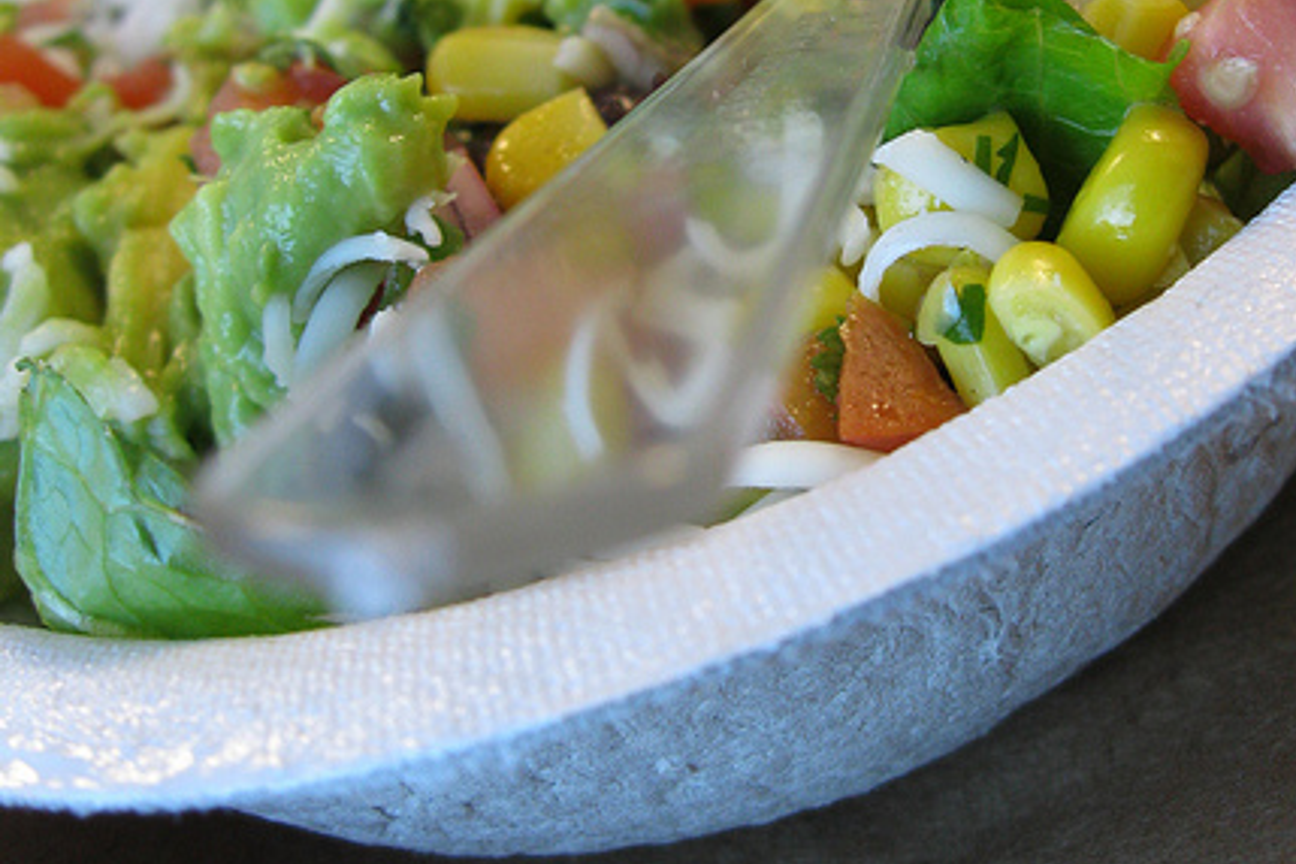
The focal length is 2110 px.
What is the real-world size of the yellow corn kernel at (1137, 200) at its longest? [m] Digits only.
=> 0.012
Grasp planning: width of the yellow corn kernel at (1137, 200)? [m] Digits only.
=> 0.007
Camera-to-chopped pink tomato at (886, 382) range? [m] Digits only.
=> 0.133
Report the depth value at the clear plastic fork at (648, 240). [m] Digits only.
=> 0.126
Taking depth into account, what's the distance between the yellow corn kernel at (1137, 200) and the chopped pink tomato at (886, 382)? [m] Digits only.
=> 0.019
